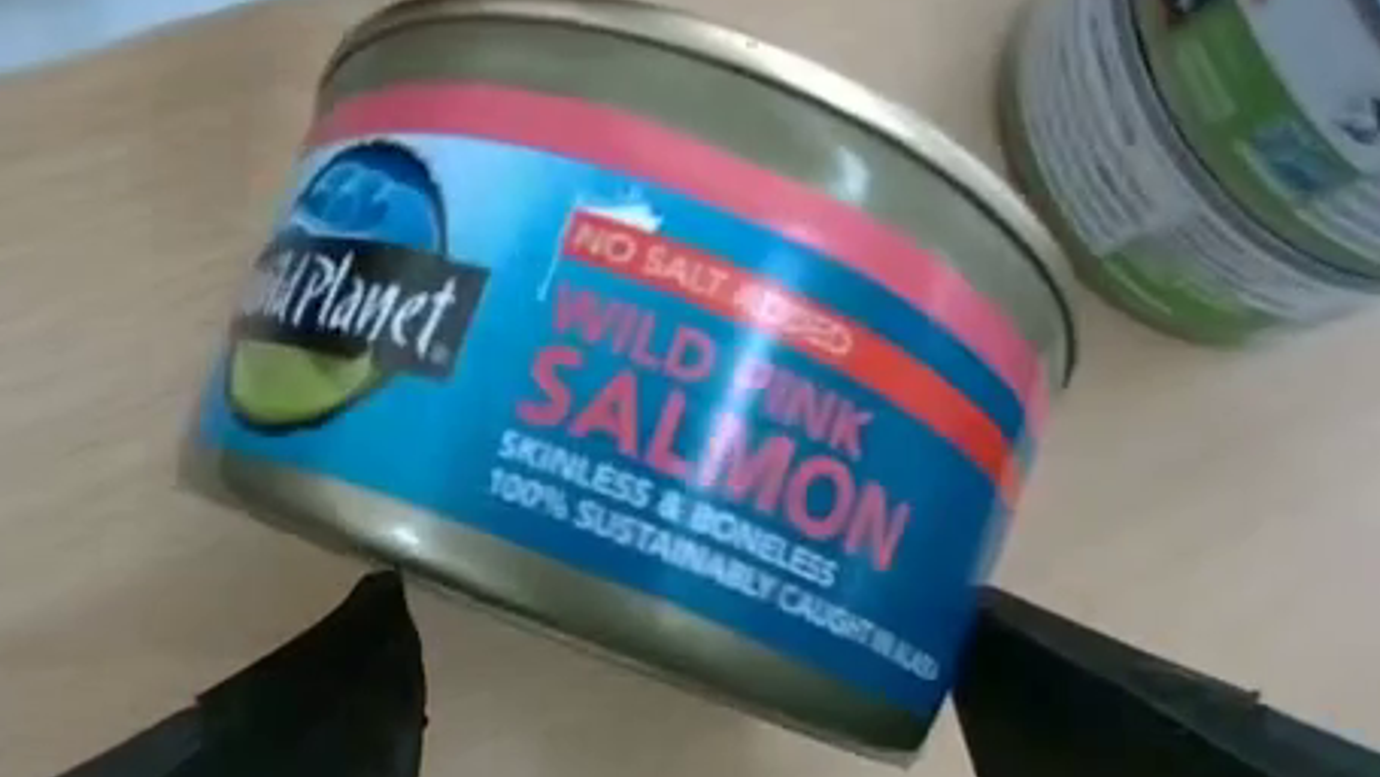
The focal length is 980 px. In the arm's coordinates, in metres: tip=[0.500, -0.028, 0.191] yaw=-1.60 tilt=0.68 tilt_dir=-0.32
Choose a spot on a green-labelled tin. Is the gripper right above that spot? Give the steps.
Green-labelled tin: at (1348, 22)
Spot straight below the gripper: (700, 622)
Offset right in the image ≈ 0.077 m
Offset up in the image ≈ 0.072 m
Image right, in the arm's axes = (cos(yaw), sin(yaw)) = (cos(-1.60), sin(-1.60)) = (-0.029, -1.000)
Image up, in the arm's axes = (-sin(yaw), cos(yaw)) = (1.000, -0.029)
Move = offset right × image right + offset up × image up = 0.077 × (-0.029, -1.000) + 0.072 × (1.000, -0.029) = (0.070, -0.079) m
Goal = tip + move = (0.500, -0.028) + (0.070, -0.079) = (0.570, -0.107) m
Length of the move = √(0.070² + (-0.079)²) = 0.106 m
Lined up (within 0.02 m)? 0.106 ≥ 0.02, so no
